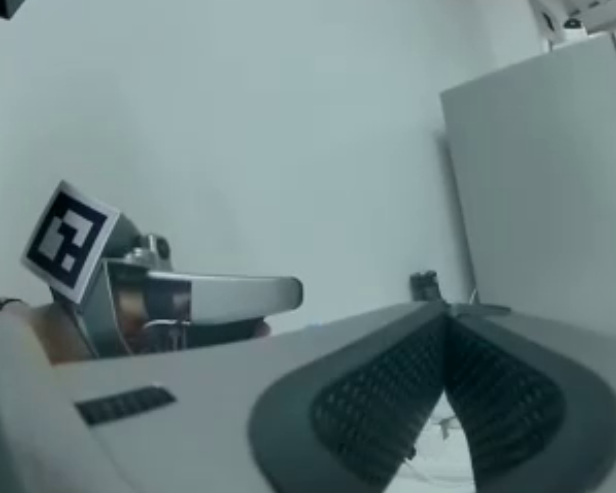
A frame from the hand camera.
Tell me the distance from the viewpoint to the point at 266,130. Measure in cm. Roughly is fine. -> 68 centimeters
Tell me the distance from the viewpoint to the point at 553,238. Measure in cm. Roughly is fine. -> 59 centimeters
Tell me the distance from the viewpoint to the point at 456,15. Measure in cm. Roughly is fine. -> 99 centimeters
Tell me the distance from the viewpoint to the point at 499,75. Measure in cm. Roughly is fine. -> 60 centimeters
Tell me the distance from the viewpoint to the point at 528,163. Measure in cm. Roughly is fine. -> 60 centimeters
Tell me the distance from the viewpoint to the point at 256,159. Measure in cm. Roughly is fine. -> 68 centimeters
